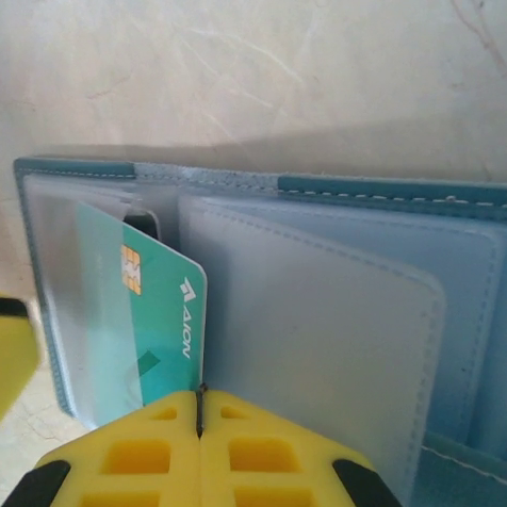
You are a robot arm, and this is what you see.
Would a 3.2 cm advance of the TCP along its approach vector fall short of the teal credit card @ column 150, row 320?
no

Say how far the tool tip is from the card holder @ column 337, row 320. In cm, please. A rough figure will do.
4

The teal credit card @ column 150, row 320 is on the left or the right of the end effector?
left

